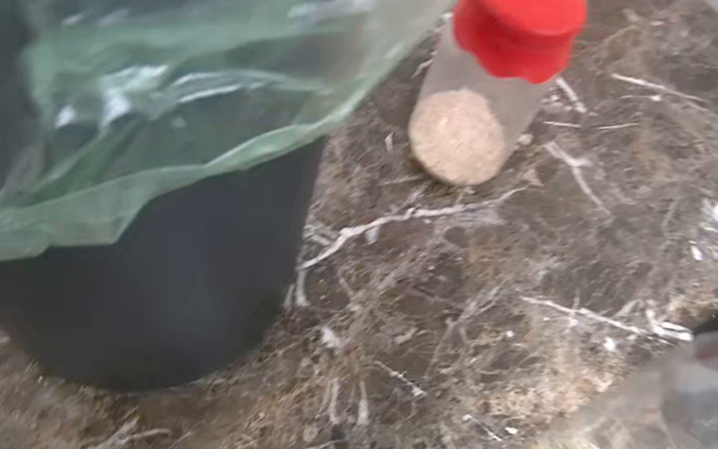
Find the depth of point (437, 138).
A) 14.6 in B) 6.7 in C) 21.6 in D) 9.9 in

A

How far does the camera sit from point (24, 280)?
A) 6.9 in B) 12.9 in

A

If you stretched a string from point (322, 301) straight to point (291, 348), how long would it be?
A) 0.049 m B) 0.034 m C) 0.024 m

B

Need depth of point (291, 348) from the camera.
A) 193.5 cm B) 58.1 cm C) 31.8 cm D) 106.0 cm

C

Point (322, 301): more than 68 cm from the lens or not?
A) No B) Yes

A

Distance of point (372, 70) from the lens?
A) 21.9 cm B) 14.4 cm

B

